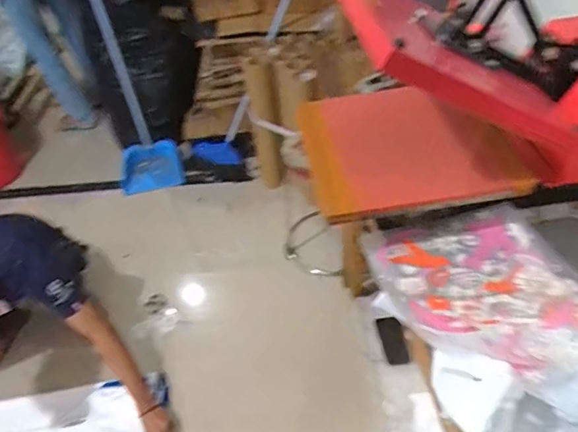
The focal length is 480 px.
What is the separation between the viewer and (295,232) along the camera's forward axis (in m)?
2.139

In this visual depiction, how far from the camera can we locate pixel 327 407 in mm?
1550

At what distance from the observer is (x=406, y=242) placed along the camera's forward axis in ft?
3.071

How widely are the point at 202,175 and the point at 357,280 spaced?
126.3 centimetres

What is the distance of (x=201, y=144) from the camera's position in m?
2.708

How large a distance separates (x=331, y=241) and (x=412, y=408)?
0.896 meters

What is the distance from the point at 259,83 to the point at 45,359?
1566 mm

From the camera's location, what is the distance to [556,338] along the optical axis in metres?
0.722

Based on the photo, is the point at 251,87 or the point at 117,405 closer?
the point at 117,405

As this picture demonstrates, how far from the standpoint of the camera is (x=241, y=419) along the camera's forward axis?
1553 mm

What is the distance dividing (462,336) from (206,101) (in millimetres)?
2272

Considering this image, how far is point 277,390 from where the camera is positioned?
1614 millimetres

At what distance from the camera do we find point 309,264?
2.136m

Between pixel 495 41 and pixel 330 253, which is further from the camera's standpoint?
pixel 330 253

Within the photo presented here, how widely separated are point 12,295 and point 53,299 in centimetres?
19.3

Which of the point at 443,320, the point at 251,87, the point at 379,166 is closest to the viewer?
the point at 443,320

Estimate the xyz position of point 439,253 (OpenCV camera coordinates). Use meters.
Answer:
(0.284, 0.070, 0.913)

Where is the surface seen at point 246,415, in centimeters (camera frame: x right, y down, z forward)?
(-13.7, 64.5, 156.6)

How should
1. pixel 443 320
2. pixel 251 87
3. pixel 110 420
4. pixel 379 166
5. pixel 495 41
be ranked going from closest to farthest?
pixel 443 320 < pixel 495 41 < pixel 379 166 < pixel 110 420 < pixel 251 87

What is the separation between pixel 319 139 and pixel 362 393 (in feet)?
2.915

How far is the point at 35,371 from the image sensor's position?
194.9 cm

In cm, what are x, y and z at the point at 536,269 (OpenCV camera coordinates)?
(43.9, 9.5, 86.1)

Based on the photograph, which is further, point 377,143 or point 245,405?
point 245,405
